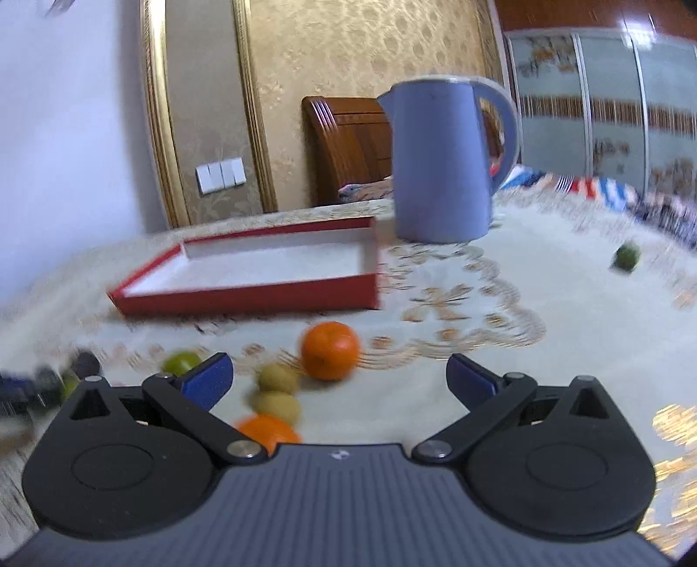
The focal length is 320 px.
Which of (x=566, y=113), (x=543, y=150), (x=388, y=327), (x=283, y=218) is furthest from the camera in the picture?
(x=543, y=150)

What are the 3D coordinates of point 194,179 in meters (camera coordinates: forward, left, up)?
(1.001, 0.497, 0.332)

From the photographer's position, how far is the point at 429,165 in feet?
1.351

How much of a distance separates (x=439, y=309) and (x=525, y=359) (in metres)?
0.098

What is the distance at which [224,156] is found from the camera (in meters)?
1.054

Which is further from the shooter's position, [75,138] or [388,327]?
[75,138]

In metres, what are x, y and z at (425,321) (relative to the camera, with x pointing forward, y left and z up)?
(0.272, -0.074, -0.039)

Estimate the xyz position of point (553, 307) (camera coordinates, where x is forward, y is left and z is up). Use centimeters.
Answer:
(25.4, -19.8, -2.9)

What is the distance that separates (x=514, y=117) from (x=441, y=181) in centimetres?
16.2

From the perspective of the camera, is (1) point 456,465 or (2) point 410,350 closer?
(1) point 456,465

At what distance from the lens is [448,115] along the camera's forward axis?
38.1 cm

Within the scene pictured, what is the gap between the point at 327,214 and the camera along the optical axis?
66.6cm

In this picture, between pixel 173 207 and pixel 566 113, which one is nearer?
pixel 173 207

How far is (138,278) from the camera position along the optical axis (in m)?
0.395

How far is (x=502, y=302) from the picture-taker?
27.7 centimetres

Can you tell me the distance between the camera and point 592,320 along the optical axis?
224 mm

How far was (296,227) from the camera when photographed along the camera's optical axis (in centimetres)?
47.7

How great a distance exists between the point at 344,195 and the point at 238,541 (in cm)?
128.2

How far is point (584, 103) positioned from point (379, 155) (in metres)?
2.738

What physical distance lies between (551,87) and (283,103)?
308.3 centimetres

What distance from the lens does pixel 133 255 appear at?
615 mm

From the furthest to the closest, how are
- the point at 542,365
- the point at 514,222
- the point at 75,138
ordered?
the point at 75,138
the point at 514,222
the point at 542,365

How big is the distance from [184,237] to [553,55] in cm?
379.8
